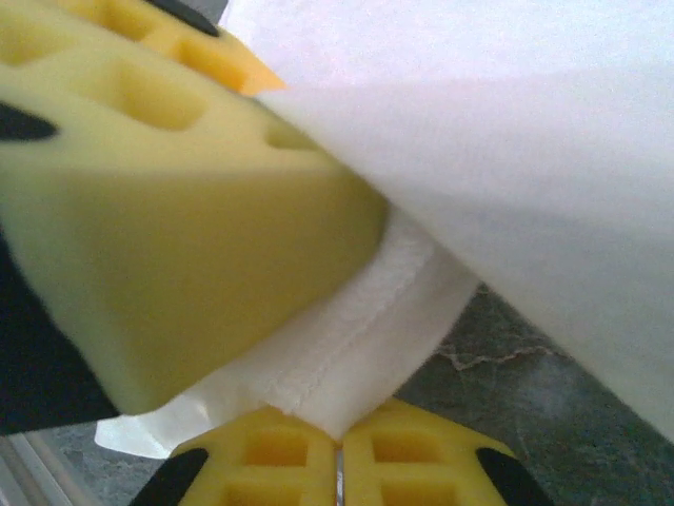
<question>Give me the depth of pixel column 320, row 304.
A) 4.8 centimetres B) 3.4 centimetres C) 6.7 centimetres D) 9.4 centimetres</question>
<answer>C)</answer>
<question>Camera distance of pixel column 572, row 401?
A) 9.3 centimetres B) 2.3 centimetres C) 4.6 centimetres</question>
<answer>A)</answer>
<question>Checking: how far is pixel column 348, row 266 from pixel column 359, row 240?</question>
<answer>0.5 centimetres</answer>
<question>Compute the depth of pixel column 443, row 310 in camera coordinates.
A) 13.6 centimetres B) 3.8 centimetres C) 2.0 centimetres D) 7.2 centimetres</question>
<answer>D)</answer>
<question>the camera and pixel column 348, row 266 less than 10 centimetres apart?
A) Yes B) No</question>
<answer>A)</answer>
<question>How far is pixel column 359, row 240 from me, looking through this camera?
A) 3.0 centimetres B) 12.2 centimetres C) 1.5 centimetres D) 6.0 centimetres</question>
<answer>D)</answer>
